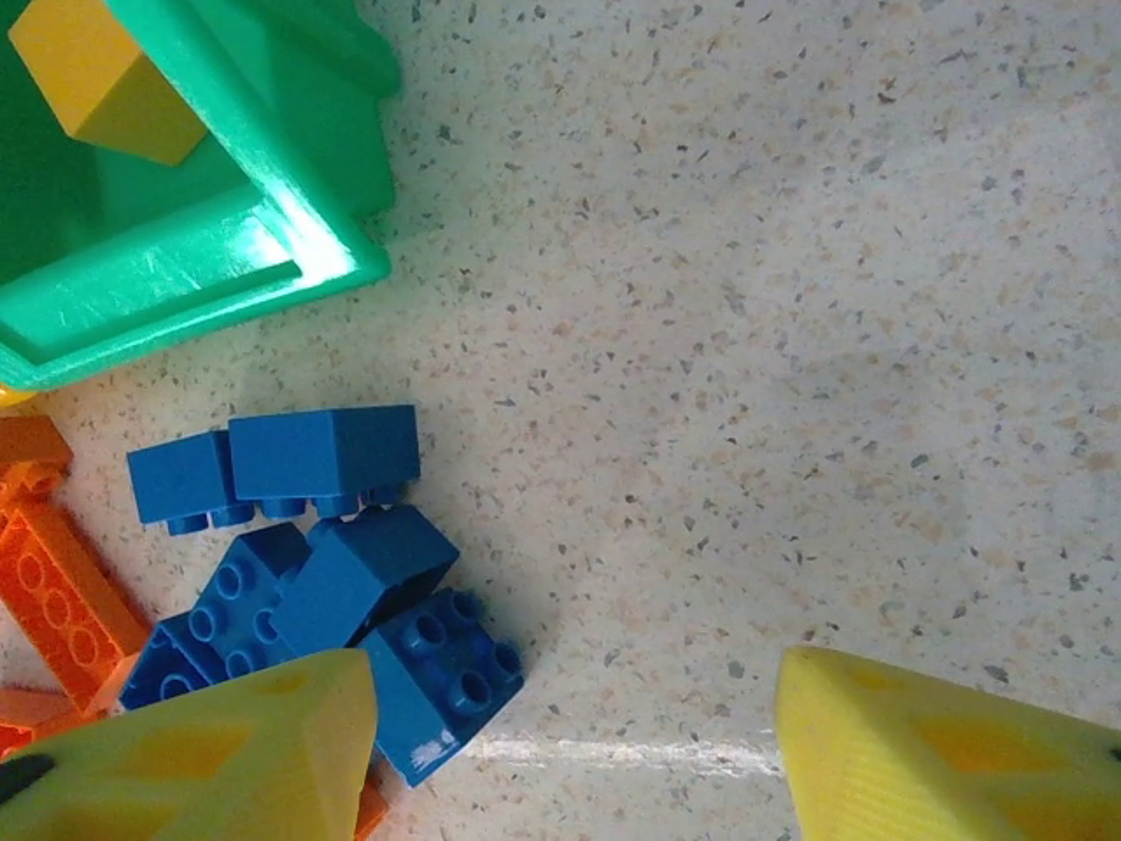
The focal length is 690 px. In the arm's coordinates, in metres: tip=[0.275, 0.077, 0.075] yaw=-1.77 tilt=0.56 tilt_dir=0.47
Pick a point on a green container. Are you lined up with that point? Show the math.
Green container: pixel (193, 263)
Where the gripper would land: (678, 571)
Error right in the picture: about -0.097 m
Error up in the picture: about 0.069 m
Picture right, in the arm's axes = (cos(yaw), sin(yaw)) = (cos(-1.77), sin(-1.77)) = (-0.198, -0.980)
Picture up, in the arm's axes = (-sin(yaw), cos(yaw)) = (0.980, -0.198)
Move = error right * picture right + error up * picture up = -0.097 * (-0.198, -0.980) + 0.069 * (0.980, -0.198) = (0.087, 0.081) m
New position = tip + move = (0.275, 0.077) + (0.087, 0.081) = (0.362, 0.158) m
Length of the move = sqrt(0.087^2 + 0.081^2) = 0.119 m
Lined up (within 0.02 m)? 0.119 >= 0.02, so no
